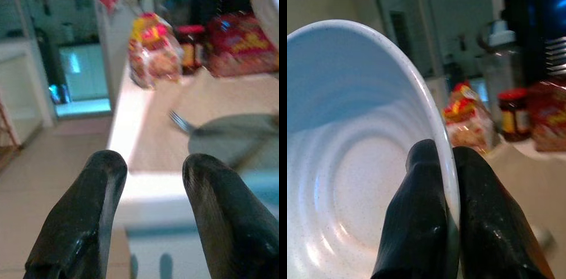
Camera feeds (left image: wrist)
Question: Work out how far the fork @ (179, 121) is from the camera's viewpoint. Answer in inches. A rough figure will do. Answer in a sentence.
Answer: The fork @ (179, 121) sits 13 inches from the camera.

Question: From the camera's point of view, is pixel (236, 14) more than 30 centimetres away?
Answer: Yes

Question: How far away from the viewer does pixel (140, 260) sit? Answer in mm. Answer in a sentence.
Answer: The range from the camera to pixel (140, 260) is 272 millimetres.

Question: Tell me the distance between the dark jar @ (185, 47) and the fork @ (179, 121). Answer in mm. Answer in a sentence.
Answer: Between the dark jar @ (185, 47) and the fork @ (179, 121), the distance is 304 millimetres.

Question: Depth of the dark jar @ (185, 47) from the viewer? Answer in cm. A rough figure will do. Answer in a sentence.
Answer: The distance between the lens and the dark jar @ (185, 47) is 55 centimetres.

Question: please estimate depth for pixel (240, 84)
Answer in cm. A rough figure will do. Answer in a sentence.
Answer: From where the picture was taken, pixel (240, 84) is about 46 centimetres away.

